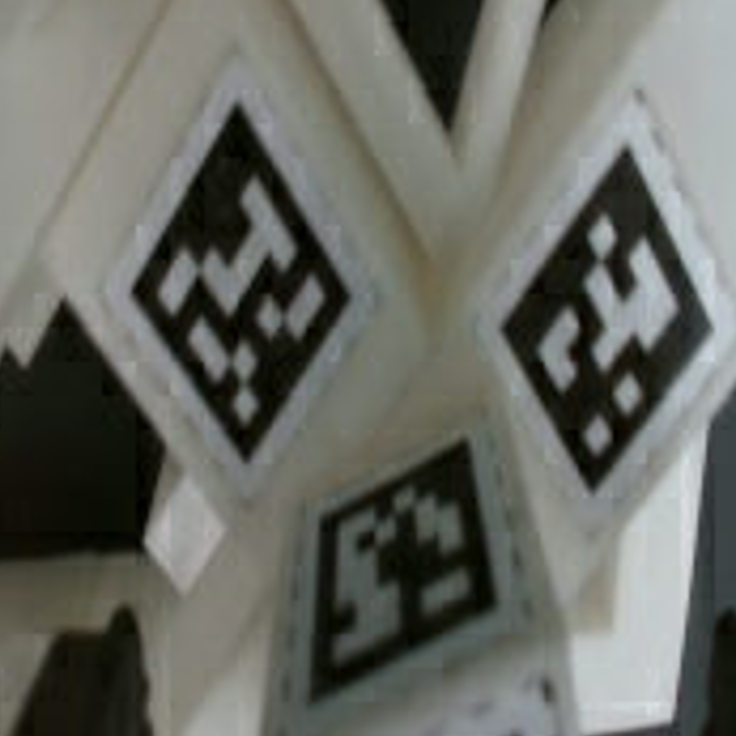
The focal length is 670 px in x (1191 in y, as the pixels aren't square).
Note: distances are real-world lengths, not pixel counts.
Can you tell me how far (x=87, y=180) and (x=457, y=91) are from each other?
111 mm

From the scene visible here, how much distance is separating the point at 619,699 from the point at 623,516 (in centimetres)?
11.2

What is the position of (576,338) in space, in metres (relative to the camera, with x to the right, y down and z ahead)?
(0.027, -0.002, 0.087)

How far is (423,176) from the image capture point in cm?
9.0

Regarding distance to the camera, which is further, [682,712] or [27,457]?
[682,712]

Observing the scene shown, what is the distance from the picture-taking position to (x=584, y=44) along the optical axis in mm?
87

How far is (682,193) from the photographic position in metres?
0.083

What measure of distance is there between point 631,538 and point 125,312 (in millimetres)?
140

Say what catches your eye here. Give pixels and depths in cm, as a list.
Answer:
- tagged block [410,559]: 7.6 cm

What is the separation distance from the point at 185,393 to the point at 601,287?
2.15 inches

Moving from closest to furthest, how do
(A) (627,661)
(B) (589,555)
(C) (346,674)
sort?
1. (C) (346,674)
2. (B) (589,555)
3. (A) (627,661)

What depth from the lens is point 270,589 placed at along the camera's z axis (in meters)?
0.097

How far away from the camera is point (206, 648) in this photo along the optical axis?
0.106 metres

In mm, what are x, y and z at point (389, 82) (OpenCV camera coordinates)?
(3, -21, 87)

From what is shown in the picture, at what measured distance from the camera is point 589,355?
8.8 centimetres

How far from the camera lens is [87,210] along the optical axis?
0.082 meters

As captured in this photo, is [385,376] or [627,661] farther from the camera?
[627,661]

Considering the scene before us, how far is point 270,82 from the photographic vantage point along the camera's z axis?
0.258ft
